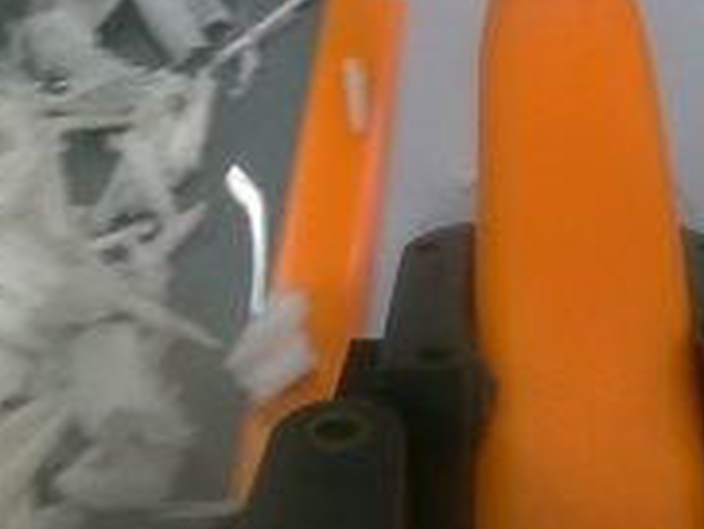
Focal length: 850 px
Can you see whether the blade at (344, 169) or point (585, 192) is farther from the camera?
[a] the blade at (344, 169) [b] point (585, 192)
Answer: [a]
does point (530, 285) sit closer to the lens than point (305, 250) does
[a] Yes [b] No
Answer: [a]
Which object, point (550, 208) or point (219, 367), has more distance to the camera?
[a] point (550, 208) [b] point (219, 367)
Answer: [b]
